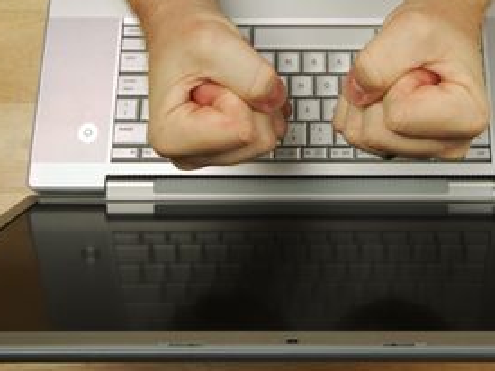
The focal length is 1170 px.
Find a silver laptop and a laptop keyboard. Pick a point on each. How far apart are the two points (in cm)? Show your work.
Silver laptop: at (310, 35), depth: about 88.4 cm
Laptop keyboard: at (299, 78), depth: about 86.3 cm
Gap across the image: about 3.3 cm
Depth gap = 88.4 - 86.3 = 2.1 cm
Total distance = sqrt(gap across the image^2 + depth gap^2) = sqrt(3.3^2 + 2.1^2) = 3.9 cm
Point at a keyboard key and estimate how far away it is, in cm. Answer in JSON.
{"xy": [312, 36], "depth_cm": 88.3}
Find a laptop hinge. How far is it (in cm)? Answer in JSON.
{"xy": [297, 188], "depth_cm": 84.0}
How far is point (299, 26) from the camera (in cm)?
88.9
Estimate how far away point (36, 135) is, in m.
0.857
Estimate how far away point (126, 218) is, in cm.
83.2
